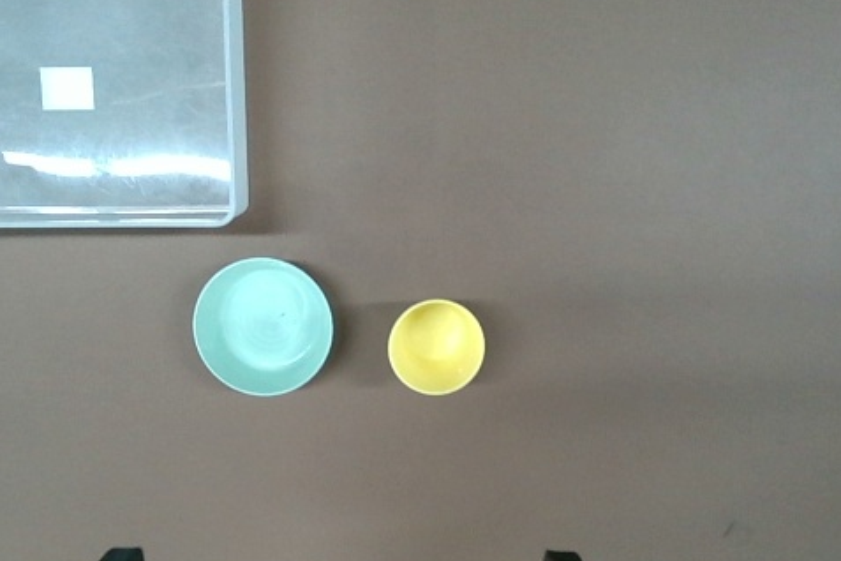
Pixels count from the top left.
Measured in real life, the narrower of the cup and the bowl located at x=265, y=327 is the cup.
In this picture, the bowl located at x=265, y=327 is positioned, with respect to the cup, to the left.
